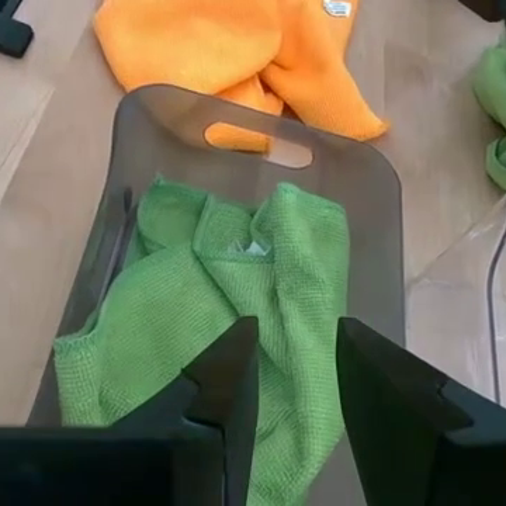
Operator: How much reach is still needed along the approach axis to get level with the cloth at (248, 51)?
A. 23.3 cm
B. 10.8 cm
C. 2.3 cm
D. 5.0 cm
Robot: A. 23.3 cm
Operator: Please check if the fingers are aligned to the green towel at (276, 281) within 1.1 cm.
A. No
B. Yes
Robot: A. No
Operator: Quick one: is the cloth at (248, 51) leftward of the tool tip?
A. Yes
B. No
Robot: A. Yes
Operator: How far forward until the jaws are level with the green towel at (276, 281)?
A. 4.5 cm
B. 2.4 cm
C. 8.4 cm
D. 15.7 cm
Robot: C. 8.4 cm
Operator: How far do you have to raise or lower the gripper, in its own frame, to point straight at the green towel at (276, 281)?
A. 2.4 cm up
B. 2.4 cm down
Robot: B. 2.4 cm down
